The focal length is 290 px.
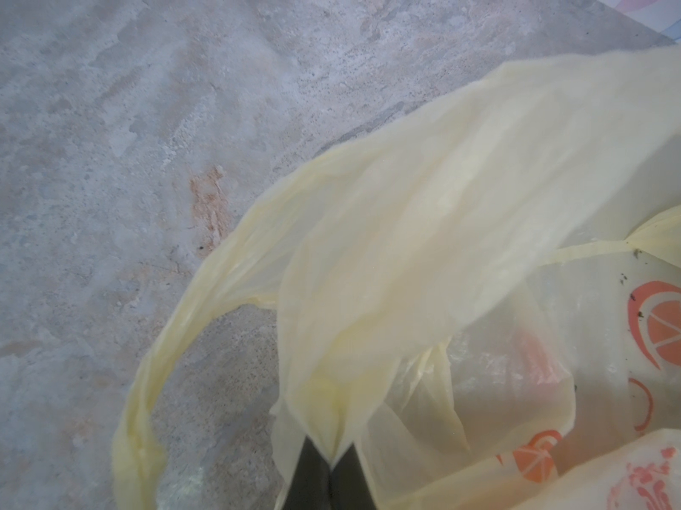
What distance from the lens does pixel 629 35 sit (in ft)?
1.080

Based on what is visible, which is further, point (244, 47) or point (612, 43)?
point (612, 43)

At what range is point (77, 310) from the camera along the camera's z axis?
133mm

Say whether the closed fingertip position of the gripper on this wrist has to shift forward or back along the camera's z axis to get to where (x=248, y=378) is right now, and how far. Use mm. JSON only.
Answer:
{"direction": "forward", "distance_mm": 47}

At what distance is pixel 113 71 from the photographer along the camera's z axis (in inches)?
6.87

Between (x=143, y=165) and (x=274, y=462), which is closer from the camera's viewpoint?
(x=274, y=462)

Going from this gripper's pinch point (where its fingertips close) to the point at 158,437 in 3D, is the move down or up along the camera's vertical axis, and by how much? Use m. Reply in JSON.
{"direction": "down", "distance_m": 0.026}

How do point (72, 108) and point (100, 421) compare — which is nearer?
point (100, 421)

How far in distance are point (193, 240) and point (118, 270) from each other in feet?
0.122

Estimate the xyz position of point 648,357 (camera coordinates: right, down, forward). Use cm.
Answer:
(19.2, 6.0, 18.3)

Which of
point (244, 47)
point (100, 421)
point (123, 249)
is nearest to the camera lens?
point (100, 421)

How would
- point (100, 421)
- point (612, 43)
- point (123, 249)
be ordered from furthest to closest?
point (612, 43) → point (123, 249) → point (100, 421)

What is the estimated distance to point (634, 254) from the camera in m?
0.199

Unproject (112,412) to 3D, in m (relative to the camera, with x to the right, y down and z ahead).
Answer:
(-0.102, 0.066, 0.125)

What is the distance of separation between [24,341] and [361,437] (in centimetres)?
15.8

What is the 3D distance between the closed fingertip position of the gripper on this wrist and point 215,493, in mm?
78

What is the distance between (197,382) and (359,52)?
24.2 cm

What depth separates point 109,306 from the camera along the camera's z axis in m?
0.137

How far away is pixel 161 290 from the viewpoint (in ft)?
0.473

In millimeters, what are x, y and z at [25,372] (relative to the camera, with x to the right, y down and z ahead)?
(-139, 48, 122)

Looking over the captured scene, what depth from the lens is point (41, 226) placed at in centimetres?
14.0

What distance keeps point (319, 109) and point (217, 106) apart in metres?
0.068

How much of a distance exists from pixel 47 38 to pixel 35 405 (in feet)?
0.650

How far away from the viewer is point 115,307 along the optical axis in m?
0.137

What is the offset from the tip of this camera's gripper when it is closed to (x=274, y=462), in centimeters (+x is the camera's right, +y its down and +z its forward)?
(-2.9, 4.0, 3.9)

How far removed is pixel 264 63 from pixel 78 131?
121 millimetres

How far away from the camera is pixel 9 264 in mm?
132
